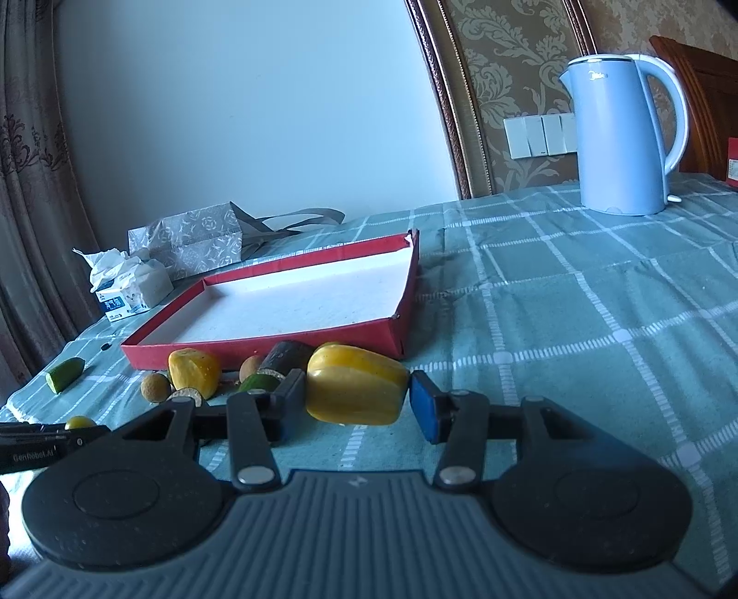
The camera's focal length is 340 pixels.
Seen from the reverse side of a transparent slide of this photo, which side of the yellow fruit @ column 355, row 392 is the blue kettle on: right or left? left
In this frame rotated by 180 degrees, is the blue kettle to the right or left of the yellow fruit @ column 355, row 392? left
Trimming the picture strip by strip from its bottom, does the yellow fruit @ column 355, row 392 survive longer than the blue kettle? no
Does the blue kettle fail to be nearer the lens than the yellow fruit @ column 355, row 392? yes
